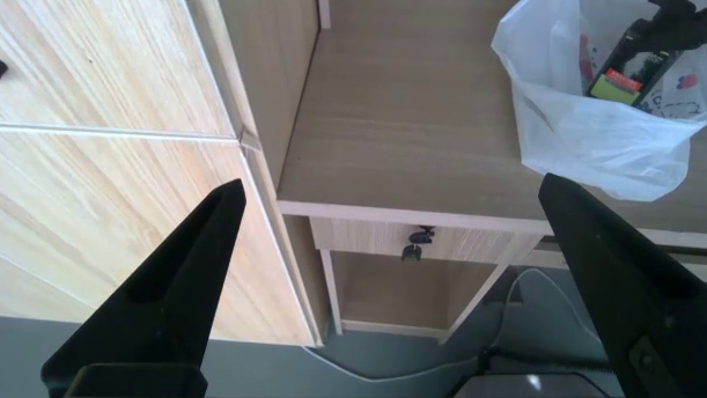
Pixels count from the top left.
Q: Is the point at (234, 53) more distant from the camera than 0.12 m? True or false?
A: true
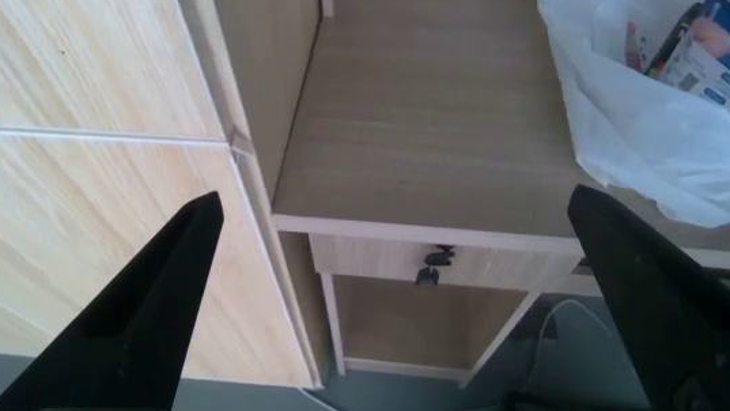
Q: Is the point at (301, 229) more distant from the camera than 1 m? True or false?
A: false
